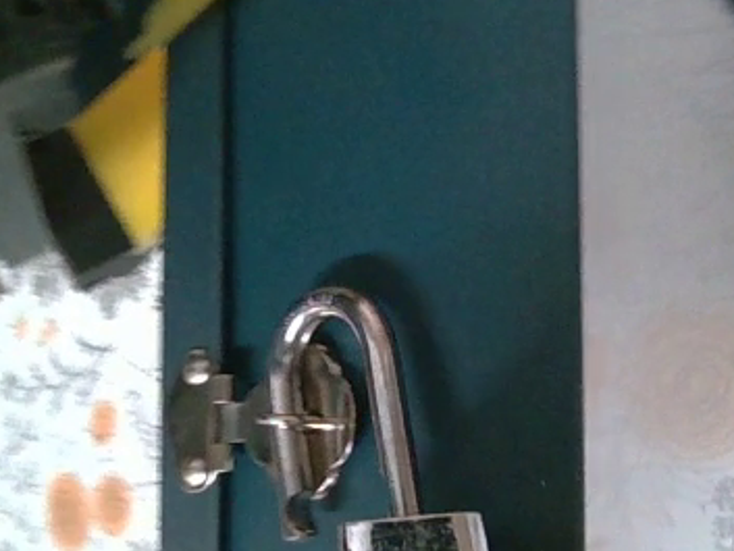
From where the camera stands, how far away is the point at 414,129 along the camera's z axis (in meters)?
0.112

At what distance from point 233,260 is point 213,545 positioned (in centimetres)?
4.4

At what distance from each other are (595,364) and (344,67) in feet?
0.187

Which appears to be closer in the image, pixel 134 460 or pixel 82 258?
pixel 82 258

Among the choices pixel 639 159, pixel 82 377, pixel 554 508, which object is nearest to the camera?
pixel 554 508

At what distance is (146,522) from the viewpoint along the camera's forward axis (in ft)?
1.167

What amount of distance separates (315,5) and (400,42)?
0.018m

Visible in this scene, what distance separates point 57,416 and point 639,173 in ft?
1.199

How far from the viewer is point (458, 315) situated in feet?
0.337

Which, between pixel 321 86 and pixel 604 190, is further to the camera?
pixel 321 86

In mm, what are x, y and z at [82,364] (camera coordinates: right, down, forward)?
(-138, 44, 399)

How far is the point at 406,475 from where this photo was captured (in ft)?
0.306

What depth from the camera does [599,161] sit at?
0.103 m

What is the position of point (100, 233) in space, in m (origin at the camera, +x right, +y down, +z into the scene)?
(-0.064, -0.010, 0.203)

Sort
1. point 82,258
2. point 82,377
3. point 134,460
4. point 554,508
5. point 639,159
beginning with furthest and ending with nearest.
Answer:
point 82,377, point 134,460, point 82,258, point 639,159, point 554,508

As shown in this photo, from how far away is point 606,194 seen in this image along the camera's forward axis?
0.340 feet

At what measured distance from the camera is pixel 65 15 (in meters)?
0.097

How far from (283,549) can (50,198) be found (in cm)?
12.1

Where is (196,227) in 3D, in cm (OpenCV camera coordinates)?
(-2.7, -0.7, 13.3)

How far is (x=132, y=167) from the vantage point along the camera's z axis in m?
0.207

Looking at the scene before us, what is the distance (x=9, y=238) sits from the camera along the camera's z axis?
0.439 feet

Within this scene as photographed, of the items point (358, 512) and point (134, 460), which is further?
point (134, 460)
